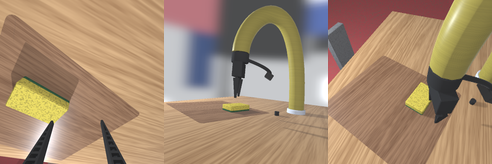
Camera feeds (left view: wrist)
**fingertips to the sponge, full move in tool frame pls**
0.083 metres to the left, 0.003 metres up and 0.044 metres forward to reach the sponge.

